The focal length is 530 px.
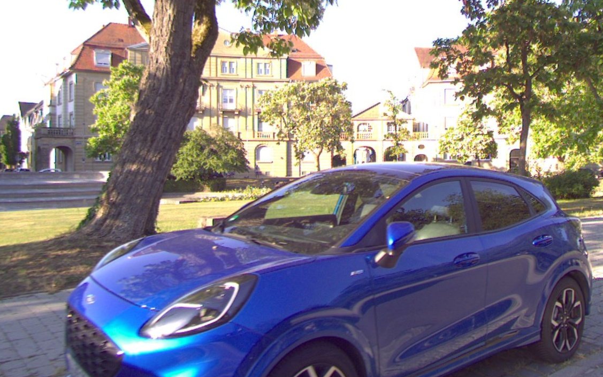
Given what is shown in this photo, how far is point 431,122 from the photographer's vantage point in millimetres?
77963

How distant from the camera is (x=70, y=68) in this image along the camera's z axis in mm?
71063

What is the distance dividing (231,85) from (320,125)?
1714cm

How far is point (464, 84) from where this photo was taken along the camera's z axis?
15.8 metres

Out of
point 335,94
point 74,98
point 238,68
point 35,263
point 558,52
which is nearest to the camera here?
point 35,263

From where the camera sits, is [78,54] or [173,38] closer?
[173,38]

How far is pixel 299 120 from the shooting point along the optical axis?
196 ft

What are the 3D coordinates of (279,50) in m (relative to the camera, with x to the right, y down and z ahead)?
(-0.46, -2.87, 11.40)

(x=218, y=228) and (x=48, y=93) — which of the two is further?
(x=48, y=93)

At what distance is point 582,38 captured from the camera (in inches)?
598

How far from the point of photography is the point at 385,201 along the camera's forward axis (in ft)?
10.5

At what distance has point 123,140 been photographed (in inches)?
327

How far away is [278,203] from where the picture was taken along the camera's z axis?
3823 mm

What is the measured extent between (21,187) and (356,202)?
42692 mm

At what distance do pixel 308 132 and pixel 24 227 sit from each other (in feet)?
133

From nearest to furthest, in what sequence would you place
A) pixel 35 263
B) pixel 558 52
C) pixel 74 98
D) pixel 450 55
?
pixel 35 263
pixel 558 52
pixel 450 55
pixel 74 98

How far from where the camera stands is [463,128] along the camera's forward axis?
58665mm

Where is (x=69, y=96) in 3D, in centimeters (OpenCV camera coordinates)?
(-3206, -1231, 7438)

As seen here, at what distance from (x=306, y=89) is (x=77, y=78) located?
3291 centimetres

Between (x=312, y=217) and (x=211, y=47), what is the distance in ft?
19.7

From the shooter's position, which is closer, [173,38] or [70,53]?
[173,38]

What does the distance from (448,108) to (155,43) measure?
73.9 metres

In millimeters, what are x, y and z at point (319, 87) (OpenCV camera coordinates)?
(1989, -10829, 58682)
